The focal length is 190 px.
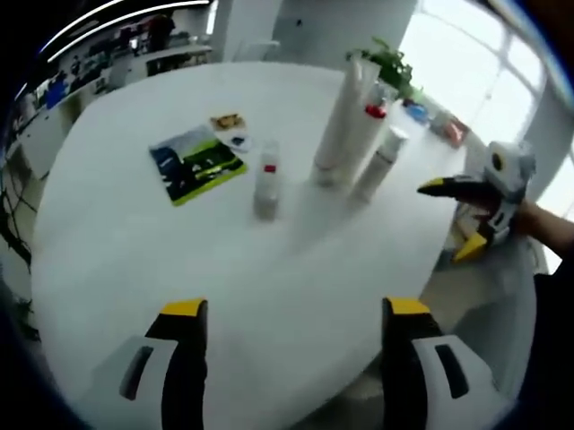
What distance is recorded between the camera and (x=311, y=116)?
0.434 meters

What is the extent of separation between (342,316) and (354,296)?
0.091 ft

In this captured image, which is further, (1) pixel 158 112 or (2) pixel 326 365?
(1) pixel 158 112

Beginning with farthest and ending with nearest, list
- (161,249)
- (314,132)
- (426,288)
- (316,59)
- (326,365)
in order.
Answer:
(316,59) → (314,132) → (426,288) → (161,249) → (326,365)

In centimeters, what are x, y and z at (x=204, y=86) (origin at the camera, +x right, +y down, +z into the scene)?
(-28.0, -41.3, 46.8)

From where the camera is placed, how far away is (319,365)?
0.141 metres

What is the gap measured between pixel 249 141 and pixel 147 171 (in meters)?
0.183

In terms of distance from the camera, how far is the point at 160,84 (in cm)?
46.9

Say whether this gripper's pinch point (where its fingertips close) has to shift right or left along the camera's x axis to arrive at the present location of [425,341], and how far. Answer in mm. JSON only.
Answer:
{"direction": "right", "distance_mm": 64}

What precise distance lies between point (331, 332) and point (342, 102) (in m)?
0.243

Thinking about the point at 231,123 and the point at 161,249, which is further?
the point at 231,123

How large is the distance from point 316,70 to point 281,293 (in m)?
1.275

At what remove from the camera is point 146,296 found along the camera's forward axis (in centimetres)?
14.0

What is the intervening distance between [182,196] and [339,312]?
0.234m

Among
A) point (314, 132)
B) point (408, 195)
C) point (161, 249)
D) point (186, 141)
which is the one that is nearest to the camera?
point (161, 249)

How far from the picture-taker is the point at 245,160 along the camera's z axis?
11.06 inches

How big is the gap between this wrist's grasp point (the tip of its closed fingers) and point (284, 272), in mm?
71

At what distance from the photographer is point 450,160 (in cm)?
60.2

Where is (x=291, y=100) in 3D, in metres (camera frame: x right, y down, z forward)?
(-0.001, -0.324, 0.477)

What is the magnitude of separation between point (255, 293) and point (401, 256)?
0.204 meters

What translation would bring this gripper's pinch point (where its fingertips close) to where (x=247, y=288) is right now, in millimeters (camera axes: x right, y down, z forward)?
(-41, 24, 51)

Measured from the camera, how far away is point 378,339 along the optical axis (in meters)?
0.164

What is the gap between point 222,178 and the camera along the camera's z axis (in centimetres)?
25.0

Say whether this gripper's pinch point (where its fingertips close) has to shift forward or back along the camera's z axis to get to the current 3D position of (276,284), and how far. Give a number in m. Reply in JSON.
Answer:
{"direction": "forward", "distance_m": 0.061}

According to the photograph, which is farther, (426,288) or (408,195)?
(408,195)

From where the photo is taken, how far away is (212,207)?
0.725 ft

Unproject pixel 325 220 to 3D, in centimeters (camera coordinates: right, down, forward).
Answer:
(4.4, 0.9, 24.6)
